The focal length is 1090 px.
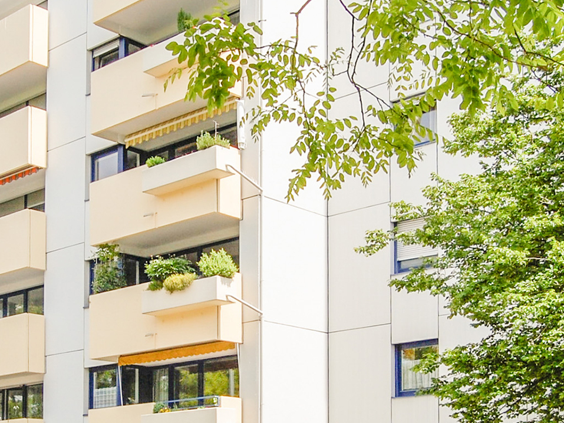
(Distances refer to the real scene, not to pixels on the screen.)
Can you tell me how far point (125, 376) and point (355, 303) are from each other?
609 cm

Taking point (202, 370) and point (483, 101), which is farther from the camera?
point (202, 370)

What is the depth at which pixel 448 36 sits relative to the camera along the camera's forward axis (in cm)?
852

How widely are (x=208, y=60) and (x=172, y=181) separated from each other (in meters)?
16.1

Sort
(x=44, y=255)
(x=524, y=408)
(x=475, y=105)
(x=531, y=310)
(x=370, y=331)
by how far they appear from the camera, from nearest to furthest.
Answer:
(x=475, y=105) → (x=531, y=310) → (x=524, y=408) → (x=370, y=331) → (x=44, y=255)

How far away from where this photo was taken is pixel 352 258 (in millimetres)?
24819

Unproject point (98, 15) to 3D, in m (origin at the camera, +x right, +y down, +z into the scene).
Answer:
(-4.52, -4.81, 26.88)

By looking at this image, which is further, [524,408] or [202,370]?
[202,370]

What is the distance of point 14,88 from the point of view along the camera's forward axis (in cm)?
3154

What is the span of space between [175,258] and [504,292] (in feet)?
36.8

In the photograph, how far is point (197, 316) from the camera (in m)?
23.9

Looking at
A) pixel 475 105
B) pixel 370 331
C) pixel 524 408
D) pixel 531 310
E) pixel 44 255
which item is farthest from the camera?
pixel 44 255

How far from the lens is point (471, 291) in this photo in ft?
50.7

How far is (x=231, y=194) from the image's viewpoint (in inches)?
949

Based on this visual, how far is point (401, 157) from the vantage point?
914 cm

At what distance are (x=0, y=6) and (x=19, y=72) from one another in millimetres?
3701

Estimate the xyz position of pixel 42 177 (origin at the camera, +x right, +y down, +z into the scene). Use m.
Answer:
(-6.58, -0.93, 29.96)

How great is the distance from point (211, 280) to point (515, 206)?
897 centimetres

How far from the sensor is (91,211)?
2668cm

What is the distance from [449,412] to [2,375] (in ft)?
41.5

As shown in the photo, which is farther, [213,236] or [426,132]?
[213,236]

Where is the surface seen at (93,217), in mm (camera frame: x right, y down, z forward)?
(-4606, 138, 26599)

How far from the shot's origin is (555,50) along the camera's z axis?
60.4 ft
